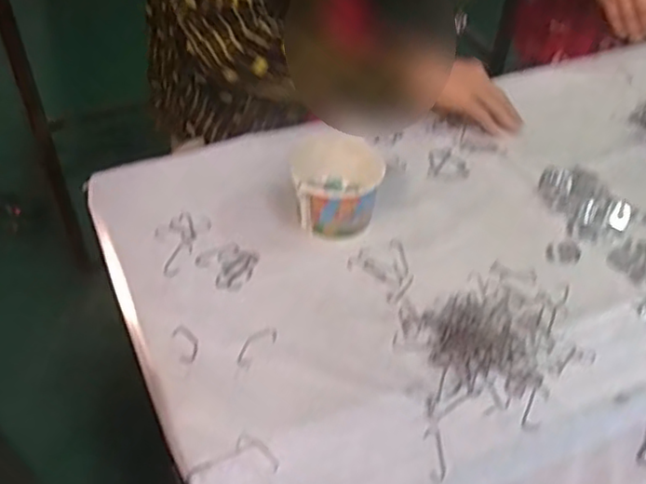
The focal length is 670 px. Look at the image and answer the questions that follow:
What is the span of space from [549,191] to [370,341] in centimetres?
30.3

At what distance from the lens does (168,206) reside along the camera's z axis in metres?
0.71

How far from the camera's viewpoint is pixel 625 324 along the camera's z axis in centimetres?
63.7

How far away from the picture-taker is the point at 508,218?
0.73m

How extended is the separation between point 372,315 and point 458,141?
0.982 feet

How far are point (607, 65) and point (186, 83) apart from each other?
2.016 ft

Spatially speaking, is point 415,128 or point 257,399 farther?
point 415,128

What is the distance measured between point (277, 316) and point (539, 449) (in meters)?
0.25

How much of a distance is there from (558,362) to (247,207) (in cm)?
34.7

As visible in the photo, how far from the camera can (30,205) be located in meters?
1.77

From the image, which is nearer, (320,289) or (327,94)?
(320,289)

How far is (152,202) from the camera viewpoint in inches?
28.16

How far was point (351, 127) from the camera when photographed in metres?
0.80

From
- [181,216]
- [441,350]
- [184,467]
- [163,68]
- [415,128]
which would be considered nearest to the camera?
[184,467]

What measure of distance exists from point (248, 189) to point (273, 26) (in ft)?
0.59

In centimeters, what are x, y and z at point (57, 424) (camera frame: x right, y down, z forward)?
(-51.5, 35.4, 128.9)

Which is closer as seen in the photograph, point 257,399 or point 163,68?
point 257,399

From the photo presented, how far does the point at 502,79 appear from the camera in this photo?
3.071ft

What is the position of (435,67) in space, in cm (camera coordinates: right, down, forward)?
(13.9, -21.6, 82.3)

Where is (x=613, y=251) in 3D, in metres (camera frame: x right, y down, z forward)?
(0.310, 0.010, 0.709)

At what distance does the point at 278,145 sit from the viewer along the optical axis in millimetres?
782

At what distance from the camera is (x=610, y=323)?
637 mm

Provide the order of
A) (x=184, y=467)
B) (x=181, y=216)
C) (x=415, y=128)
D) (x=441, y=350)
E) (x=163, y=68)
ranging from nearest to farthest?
(x=184, y=467)
(x=441, y=350)
(x=181, y=216)
(x=415, y=128)
(x=163, y=68)
